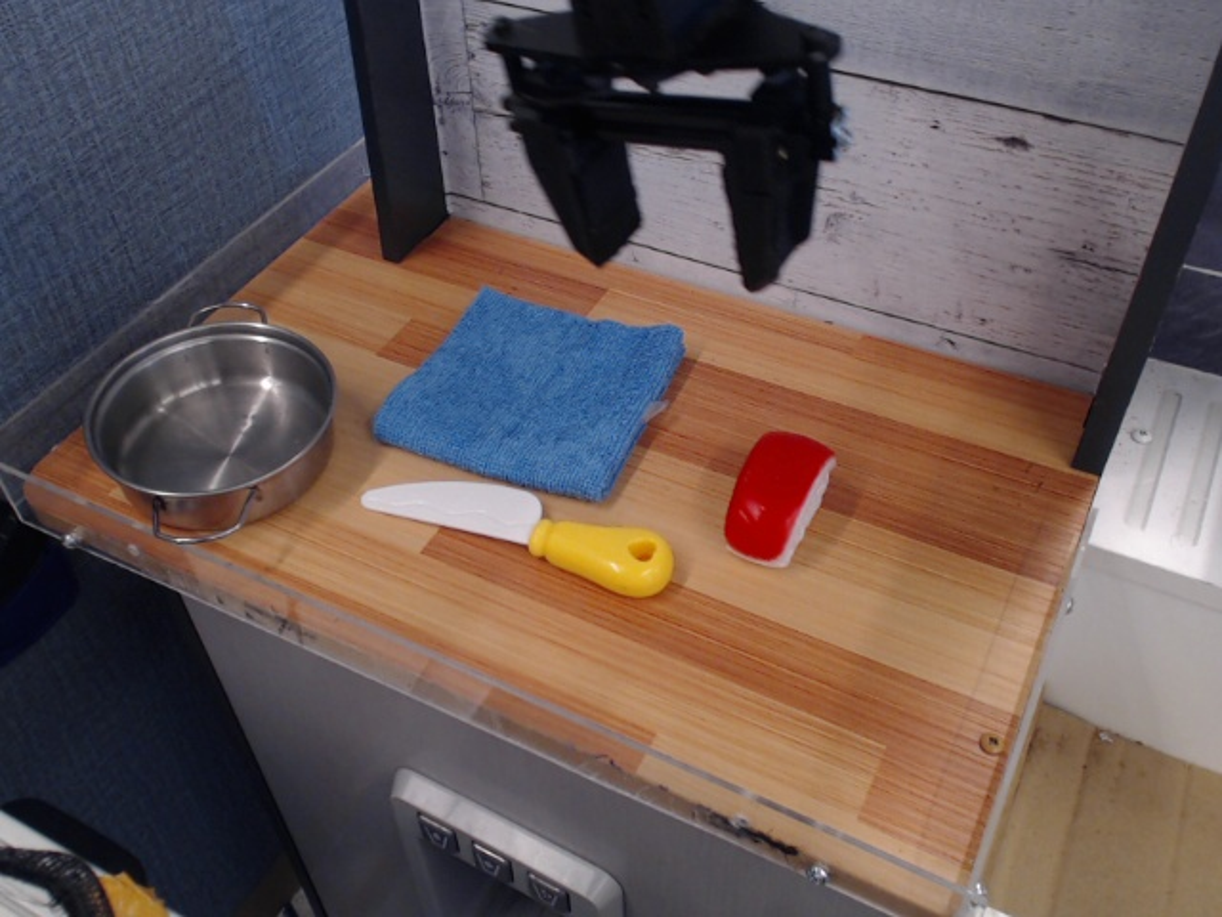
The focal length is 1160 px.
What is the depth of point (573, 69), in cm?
31.9
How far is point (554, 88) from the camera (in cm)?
31.5
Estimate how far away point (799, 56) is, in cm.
26.7
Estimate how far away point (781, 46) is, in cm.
27.2
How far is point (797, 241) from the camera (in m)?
0.32
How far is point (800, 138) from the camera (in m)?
0.28
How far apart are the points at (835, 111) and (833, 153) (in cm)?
1.0
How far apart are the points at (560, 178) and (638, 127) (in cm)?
2.8
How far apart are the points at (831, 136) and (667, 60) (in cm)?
4.4
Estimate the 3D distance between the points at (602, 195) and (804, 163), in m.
0.07
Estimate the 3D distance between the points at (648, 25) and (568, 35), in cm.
3.6
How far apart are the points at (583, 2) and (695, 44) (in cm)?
2.9
